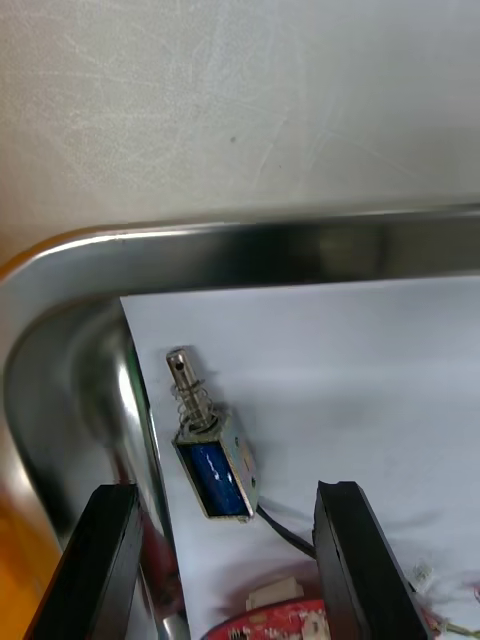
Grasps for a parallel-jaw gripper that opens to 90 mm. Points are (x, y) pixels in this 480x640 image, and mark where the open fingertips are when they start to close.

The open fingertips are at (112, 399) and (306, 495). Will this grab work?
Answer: No

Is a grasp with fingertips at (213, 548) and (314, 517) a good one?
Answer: No

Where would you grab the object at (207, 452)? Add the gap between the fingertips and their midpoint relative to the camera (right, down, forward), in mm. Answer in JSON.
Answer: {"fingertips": [[146, 441], [276, 411]], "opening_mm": 40, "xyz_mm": [-6, 34, 114]}

